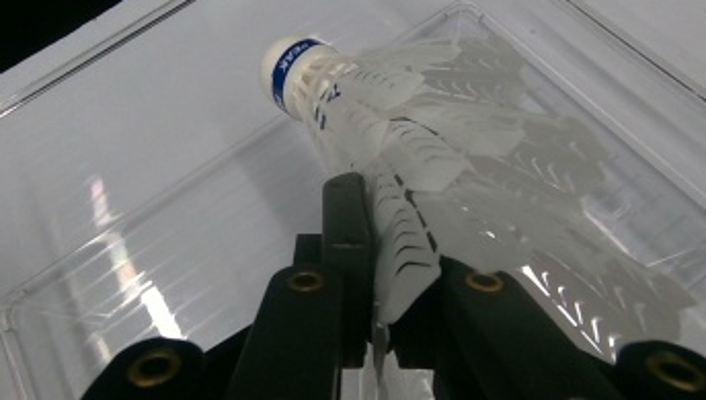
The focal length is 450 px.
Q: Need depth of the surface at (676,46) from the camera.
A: Around 20.0 cm.
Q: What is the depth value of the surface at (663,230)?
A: Approximately 16.9 cm.
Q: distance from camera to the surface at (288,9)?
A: The surface at (288,9) sits about 23.2 cm away.
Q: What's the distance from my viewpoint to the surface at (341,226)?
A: Approximately 8.7 cm.
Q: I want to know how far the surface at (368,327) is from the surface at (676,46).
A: approx 20.3 cm
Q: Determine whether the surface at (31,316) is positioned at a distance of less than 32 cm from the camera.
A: yes
